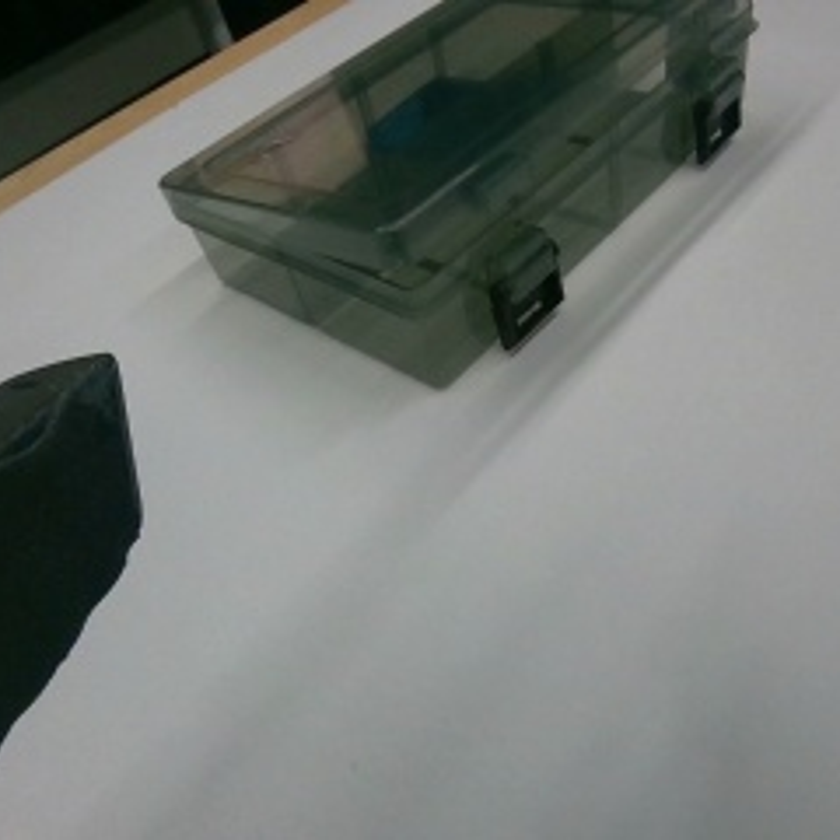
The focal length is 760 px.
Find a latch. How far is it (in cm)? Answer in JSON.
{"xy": [526, 299], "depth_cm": 23.6}
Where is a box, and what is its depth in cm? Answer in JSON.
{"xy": [470, 173], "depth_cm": 21.0}
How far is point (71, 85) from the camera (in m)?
1.632
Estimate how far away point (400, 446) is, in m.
0.227
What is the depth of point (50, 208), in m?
0.397
